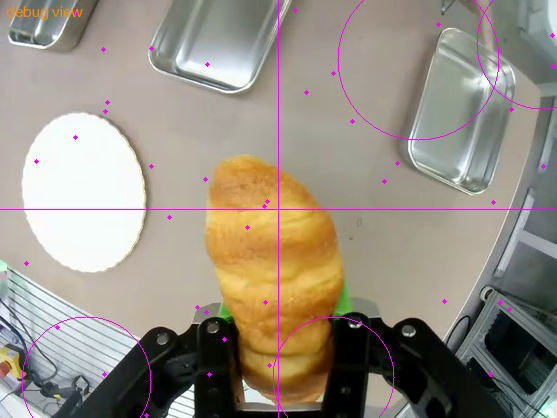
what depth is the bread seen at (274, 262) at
97 millimeters
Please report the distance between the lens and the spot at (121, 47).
337 millimeters
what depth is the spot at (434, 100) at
349 millimeters
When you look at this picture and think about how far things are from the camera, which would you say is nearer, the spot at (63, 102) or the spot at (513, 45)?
the spot at (63, 102)
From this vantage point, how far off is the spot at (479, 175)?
337 millimeters
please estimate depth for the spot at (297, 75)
347 millimeters
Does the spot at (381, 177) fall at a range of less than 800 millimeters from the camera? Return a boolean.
true
